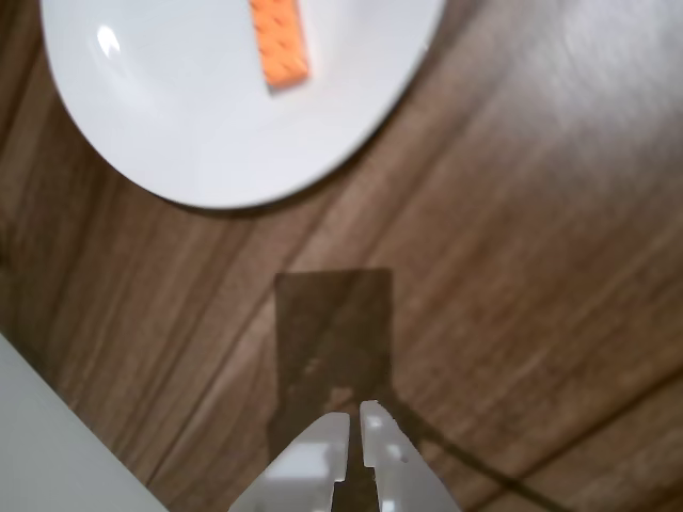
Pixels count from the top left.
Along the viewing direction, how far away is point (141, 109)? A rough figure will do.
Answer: 19 cm
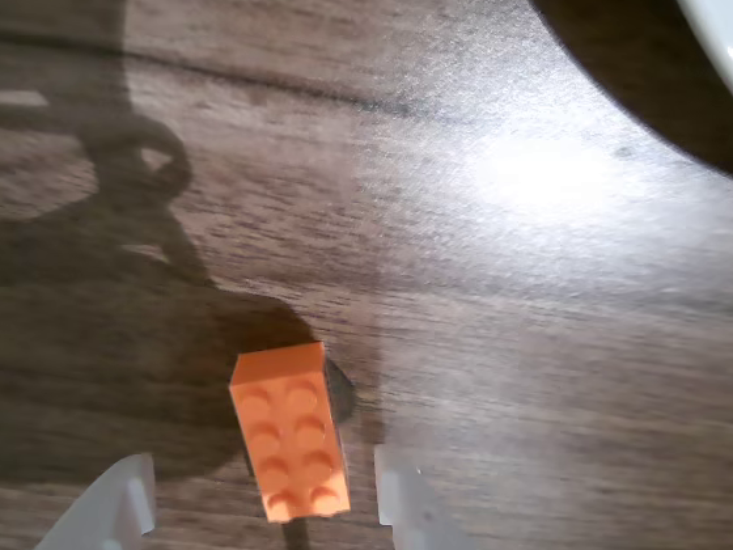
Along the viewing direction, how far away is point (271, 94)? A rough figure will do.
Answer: 9 cm
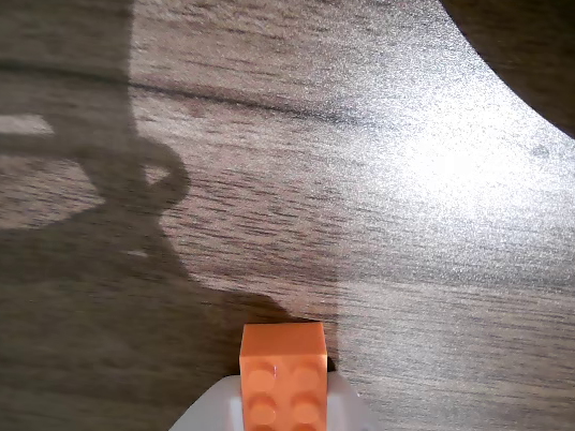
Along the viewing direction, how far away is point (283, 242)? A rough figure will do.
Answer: 9 cm
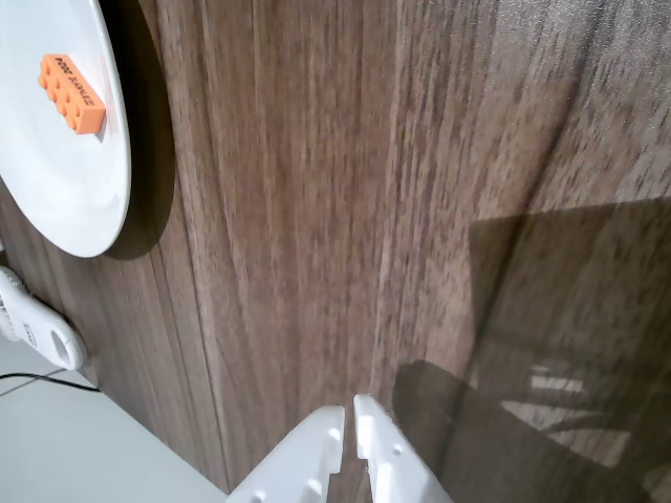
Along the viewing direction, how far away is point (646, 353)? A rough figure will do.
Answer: 9 cm
